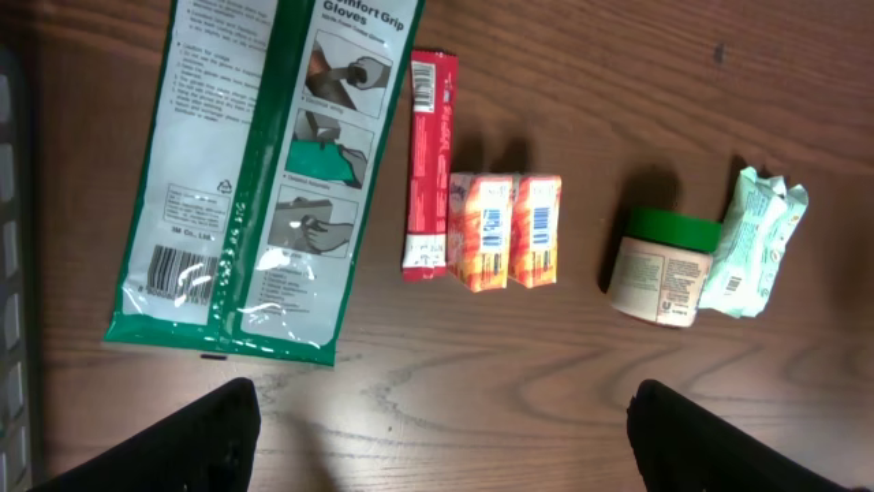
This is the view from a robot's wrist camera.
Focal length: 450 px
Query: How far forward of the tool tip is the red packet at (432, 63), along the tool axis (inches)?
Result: Around 9.8 inches to go.
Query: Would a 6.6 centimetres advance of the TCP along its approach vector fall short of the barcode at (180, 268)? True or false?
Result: True.
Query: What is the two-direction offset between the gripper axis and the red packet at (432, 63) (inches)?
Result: It's 0.2 inches left and 2.0 inches up in the gripper's frame.
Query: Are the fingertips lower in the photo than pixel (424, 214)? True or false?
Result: True.
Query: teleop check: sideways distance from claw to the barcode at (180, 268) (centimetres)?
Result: About 15.6 centimetres left.
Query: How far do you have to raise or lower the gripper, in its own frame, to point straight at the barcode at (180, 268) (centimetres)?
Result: The up/down offset of the barcode at (180, 268) from the tool axis, in the gripper's own frame, is 5.7 centimetres down.
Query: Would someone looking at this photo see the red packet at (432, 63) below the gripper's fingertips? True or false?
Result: False.
